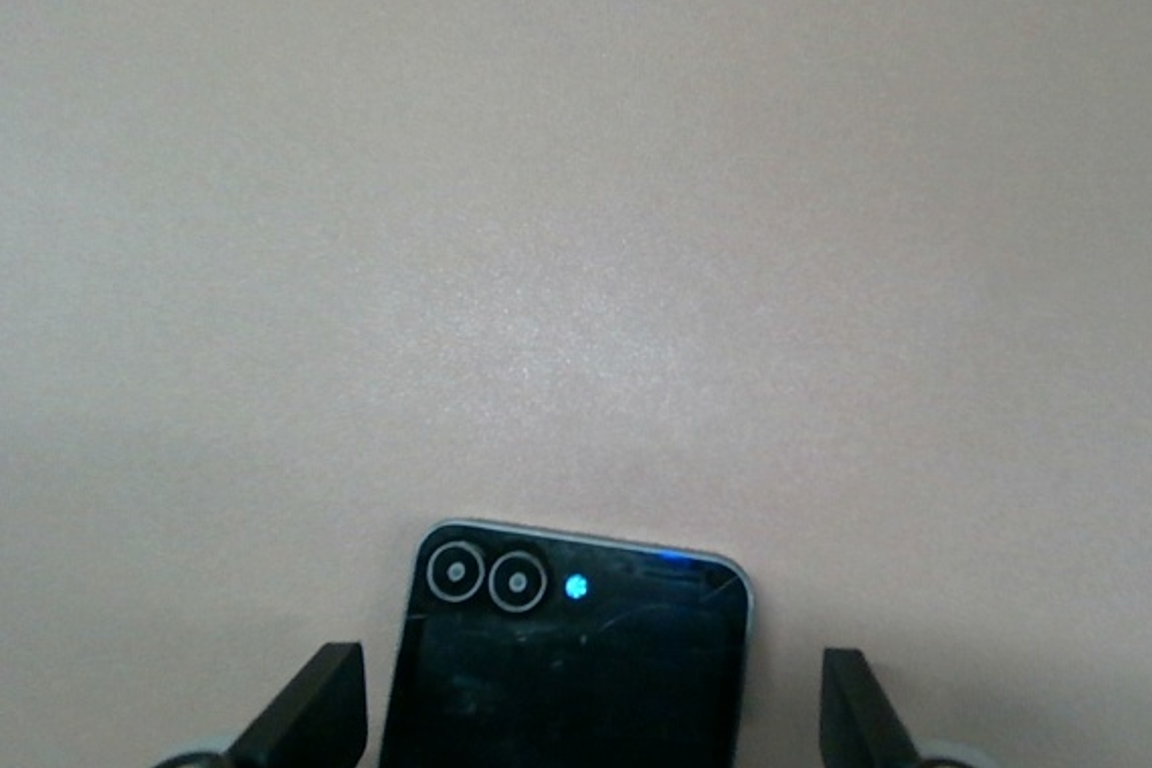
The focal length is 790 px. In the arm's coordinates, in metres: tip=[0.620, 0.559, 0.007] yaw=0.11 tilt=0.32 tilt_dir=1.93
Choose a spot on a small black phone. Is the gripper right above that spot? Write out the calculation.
Small black phone: pixel (558, 716)
Where the gripper would land: (600, 667)
Gap right in the image: about -0.009 m
Gap up in the image: about -0.010 m
Image right, in the arm's axes = (cos(yaw), sin(yaw)) = (cos(0.11), sin(0.11)) = (0.994, 0.110)
Image up, in the arm's axes = (-sin(yaw), cos(yaw)) = (-0.110, 0.994)
Move = gap right * image right + gap up * image up = -0.009 * (0.994, 0.110) + (-0.010) * (-0.110, 0.994) = (-0.008, -0.011) m
Goal = tip + move = (0.620, 0.559) + (-0.008, -0.011) = (0.612, 0.548) m
Length of the move = sqrt((-0.008)^2 + (-0.011)^2) = 0.014 m
Lined up (within 0.02 m)? 0.014 < 0.02, so yes
